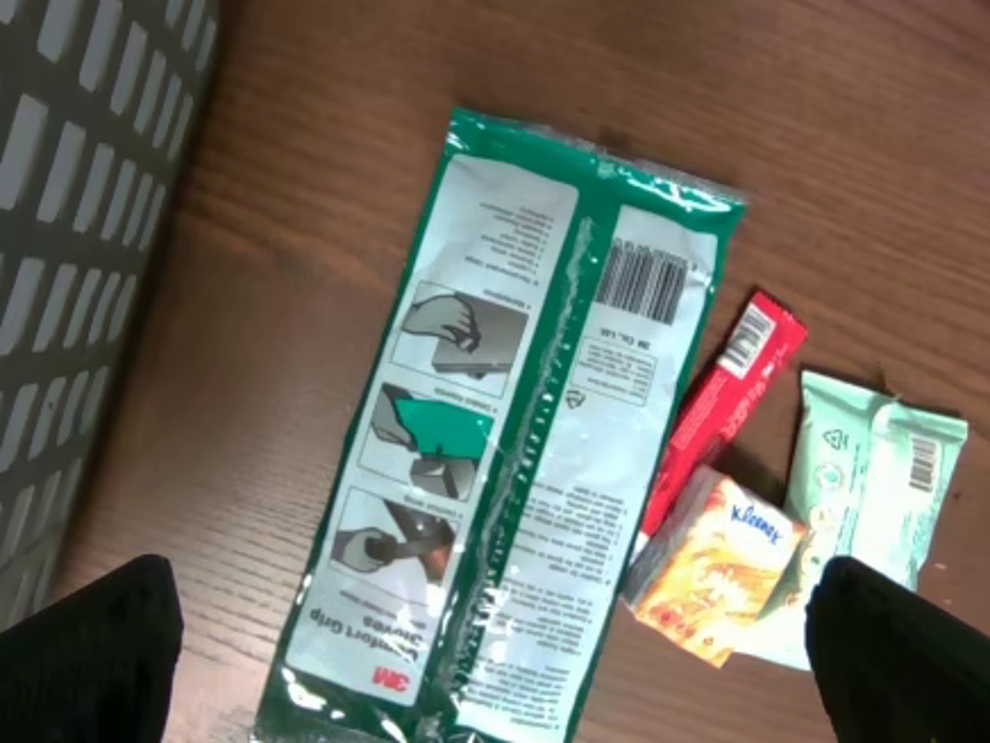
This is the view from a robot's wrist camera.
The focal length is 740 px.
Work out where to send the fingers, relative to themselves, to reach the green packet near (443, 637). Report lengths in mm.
left by 20 mm, then down by 186 mm, then forward by 158 mm
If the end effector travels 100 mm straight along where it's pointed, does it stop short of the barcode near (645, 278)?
yes
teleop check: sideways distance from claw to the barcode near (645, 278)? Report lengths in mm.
right by 69 mm
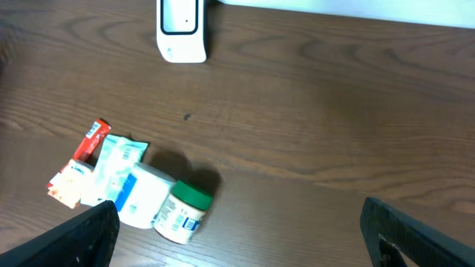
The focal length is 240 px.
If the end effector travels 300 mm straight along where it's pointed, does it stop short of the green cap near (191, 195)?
no
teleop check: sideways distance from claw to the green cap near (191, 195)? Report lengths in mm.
left by 68 mm
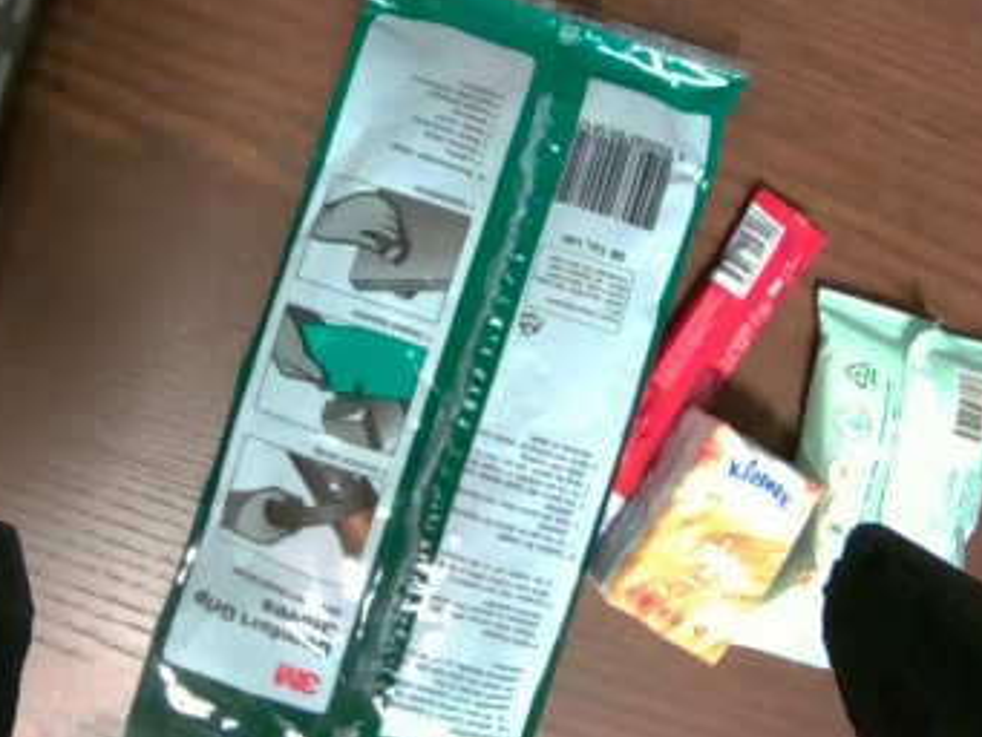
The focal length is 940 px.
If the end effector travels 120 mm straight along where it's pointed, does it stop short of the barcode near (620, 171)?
yes
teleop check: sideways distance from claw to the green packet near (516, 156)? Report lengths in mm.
right by 32 mm
